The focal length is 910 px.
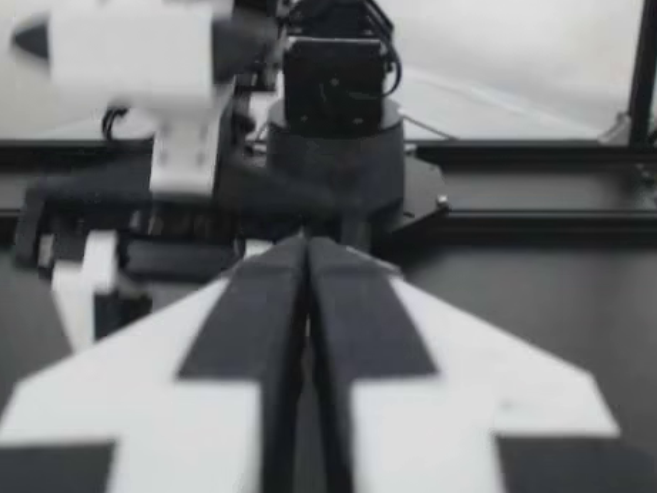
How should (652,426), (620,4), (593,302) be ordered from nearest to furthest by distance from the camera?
(652,426)
(593,302)
(620,4)

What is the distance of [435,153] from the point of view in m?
0.92

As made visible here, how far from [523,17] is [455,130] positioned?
0.15 meters

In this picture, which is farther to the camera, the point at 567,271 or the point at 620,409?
the point at 567,271

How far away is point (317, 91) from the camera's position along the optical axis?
708 mm

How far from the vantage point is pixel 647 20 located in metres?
0.88

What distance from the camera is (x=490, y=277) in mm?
714

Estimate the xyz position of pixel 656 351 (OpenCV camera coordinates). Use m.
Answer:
(0.223, 0.071, 0.623)

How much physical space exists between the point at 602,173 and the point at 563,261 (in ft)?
0.63

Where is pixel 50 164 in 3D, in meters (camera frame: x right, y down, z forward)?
(-0.283, -0.084, 0.920)

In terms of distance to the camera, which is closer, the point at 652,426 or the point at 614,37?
the point at 652,426

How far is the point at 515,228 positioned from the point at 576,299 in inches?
4.43

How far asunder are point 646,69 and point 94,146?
0.56m

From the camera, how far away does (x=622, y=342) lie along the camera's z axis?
2.076 feet

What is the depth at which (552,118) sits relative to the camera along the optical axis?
98.1 cm

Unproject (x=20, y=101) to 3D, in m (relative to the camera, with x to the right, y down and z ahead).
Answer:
(-0.331, -0.156, 0.969)

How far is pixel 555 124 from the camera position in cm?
98.3

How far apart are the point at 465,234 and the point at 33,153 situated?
45.7cm

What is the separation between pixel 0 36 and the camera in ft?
3.06

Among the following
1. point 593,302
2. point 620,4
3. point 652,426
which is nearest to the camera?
point 652,426

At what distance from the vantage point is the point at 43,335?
25.25 inches

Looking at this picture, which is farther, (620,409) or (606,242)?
(606,242)

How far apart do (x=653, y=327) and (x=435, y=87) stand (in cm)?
44.6
